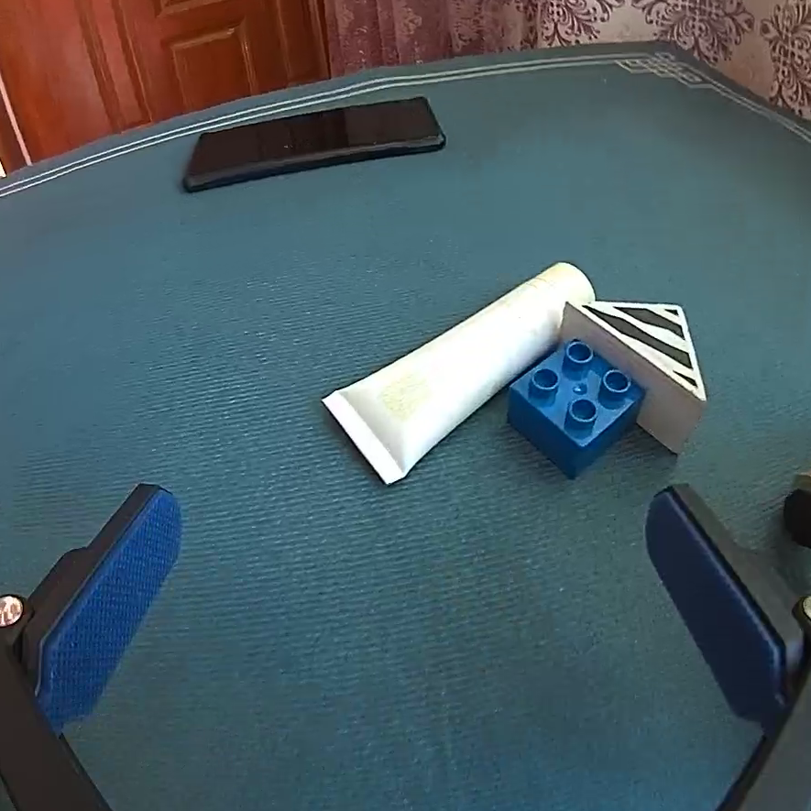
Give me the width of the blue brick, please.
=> Around 3 centimeters
